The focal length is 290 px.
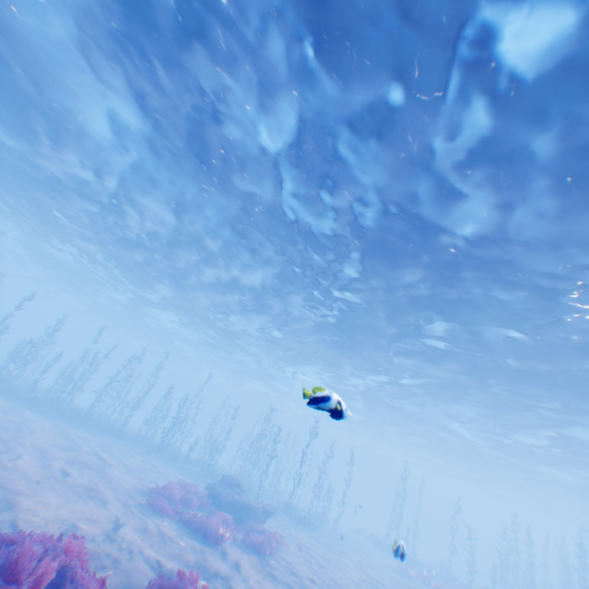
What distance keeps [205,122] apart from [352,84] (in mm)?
5769

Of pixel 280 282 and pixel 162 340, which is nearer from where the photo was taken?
pixel 280 282

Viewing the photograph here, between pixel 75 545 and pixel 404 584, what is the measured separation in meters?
21.9

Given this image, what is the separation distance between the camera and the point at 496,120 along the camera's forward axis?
7734mm

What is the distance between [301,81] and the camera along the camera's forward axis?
8.70 m

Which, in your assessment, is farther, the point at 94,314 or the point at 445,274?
the point at 94,314

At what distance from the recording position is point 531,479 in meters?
35.4

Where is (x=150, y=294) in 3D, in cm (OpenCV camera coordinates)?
(-1528, 5, 3123)

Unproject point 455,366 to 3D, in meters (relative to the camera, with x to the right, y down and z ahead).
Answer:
(10.66, 4.80, 19.55)

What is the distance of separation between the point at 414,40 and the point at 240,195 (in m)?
8.64

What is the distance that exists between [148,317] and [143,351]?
664cm

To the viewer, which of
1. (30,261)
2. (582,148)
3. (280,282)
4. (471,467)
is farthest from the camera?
(471,467)

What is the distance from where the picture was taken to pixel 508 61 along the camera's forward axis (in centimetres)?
675

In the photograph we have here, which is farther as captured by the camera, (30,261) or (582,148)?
(30,261)

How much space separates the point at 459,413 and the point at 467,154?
25003 mm

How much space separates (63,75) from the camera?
38.5 ft

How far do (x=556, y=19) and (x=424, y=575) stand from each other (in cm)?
3213

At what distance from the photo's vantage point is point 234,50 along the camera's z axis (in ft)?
28.5

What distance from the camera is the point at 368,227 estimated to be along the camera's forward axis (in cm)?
1240

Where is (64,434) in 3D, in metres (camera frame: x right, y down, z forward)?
(-14.17, 8.66, 18.17)

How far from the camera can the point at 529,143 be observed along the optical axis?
7883 millimetres

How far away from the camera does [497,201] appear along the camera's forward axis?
31.1ft

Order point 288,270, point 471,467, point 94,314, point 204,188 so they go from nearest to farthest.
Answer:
point 204,188 → point 288,270 → point 471,467 → point 94,314
